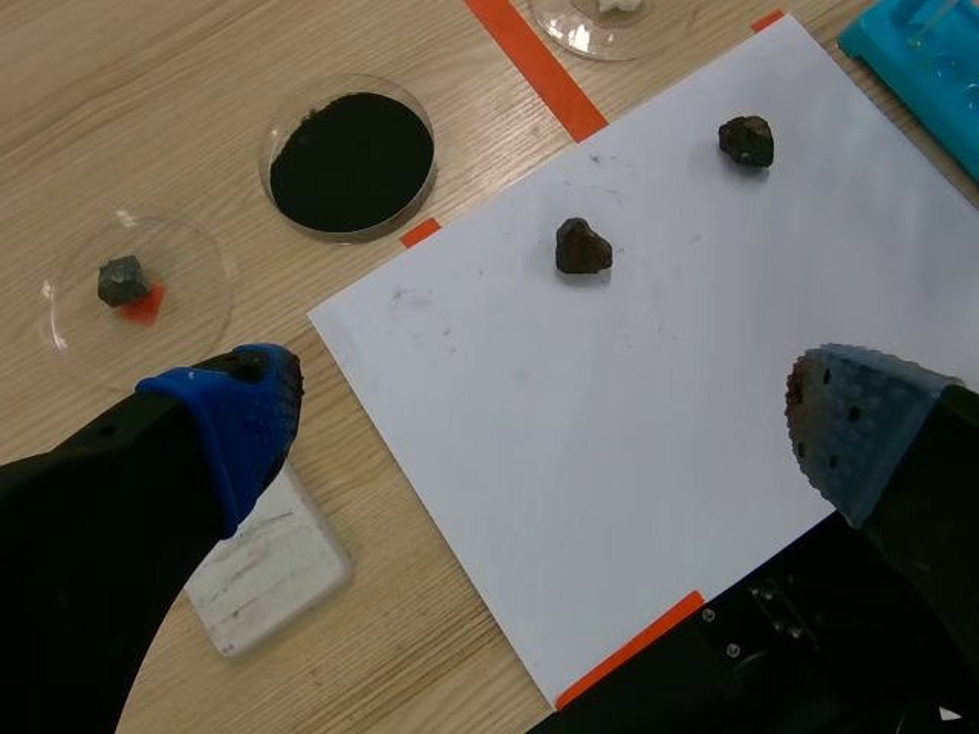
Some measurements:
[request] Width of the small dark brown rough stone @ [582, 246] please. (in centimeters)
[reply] roughly 2.5 cm
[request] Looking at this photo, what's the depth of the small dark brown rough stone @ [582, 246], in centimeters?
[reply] 27.3 cm, roughly.
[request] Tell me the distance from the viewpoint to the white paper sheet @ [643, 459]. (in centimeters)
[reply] Estimated at 26.7 cm.
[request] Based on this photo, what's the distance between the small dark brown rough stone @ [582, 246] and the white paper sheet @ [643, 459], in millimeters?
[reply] roughly 100 mm
